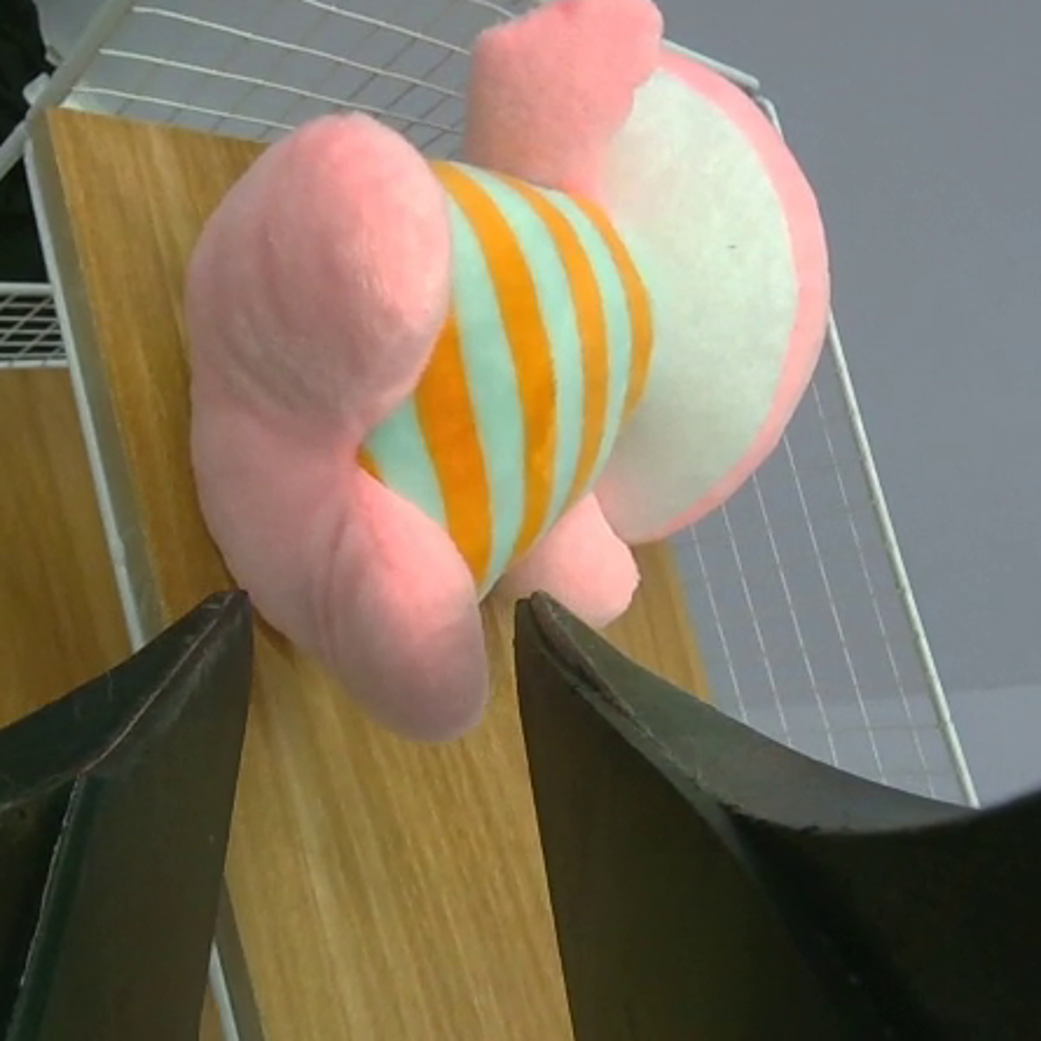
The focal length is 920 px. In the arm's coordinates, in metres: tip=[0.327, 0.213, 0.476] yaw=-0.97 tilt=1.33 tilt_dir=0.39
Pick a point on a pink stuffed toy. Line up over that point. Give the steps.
Pink stuffed toy: pixel (492, 368)
Going straight down, the gripper lands at: (379, 604)
Gap right in the picture ~ 0.003 m
Gap up in the picture ~ 0.034 m
Picture right, in the arm's axes = (cos(yaw), sin(yaw)) = (cos(-0.97), sin(-0.97)) = (0.565, -0.825)
Picture up, in the arm's axes = (-sin(yaw), cos(yaw)) = (0.825, 0.565)
Move = gap right * picture right + gap up * picture up = 0.003 * (0.565, -0.825) + 0.034 * (0.825, 0.565) = (0.030, 0.017) m
New position = tip + move = (0.327, 0.213) + (0.030, 0.017) = (0.357, 0.230) m
Distance to move = sqrt(0.030**2 + 0.017**2) = 0.034 m
Lined up to begin with (within 0.02 m)? 0.034 >= 0.02, so no
